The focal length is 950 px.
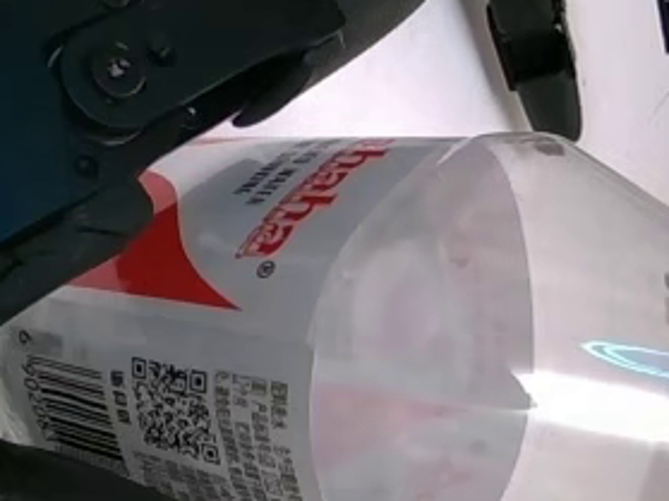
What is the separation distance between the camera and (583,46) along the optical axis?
475 millimetres

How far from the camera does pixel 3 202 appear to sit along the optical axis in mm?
74

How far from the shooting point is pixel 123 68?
7.9 cm

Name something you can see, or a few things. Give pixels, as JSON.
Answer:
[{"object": "bottle", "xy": [396, 384]}]

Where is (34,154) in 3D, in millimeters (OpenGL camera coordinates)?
(-25, 8, -76)

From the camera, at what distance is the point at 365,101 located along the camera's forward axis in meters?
0.32

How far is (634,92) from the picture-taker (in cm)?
55.0

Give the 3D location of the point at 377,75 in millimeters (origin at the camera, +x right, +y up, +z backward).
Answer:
(14, 59, -329)

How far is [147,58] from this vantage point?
8.1 cm

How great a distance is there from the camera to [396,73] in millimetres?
339

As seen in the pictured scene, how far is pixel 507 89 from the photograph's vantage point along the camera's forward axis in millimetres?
406
